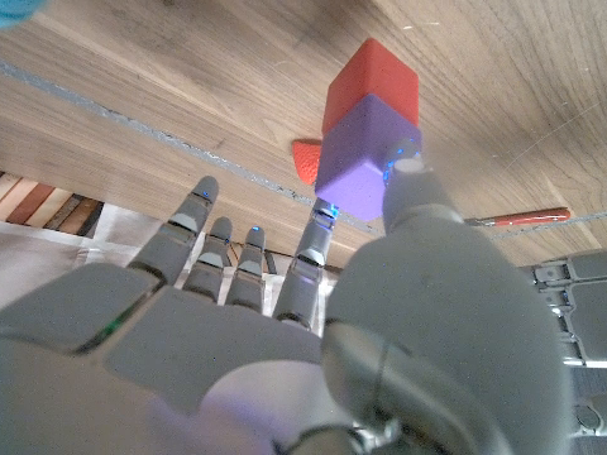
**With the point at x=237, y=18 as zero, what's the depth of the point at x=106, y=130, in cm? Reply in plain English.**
The offset in depth of the point at x=106, y=130 relative to the point at x=237, y=18 is 11.0 centimeters.

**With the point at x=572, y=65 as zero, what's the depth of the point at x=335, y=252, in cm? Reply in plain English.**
The offset in depth of the point at x=335, y=252 relative to the point at x=572, y=65 is 42.4 centimeters.

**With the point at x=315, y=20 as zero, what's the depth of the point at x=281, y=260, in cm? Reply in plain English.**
The offset in depth of the point at x=281, y=260 relative to the point at x=315, y=20 is 46.7 centimeters.

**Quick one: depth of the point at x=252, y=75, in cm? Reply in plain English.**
Relative to the camera, the point at x=252, y=75 sits at a depth of 24.5 centimeters.

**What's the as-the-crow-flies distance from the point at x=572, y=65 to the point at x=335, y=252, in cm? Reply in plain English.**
Measured in 3D, the distance from the point at x=572, y=65 to the point at x=335, y=252 is 47.3 centimeters.

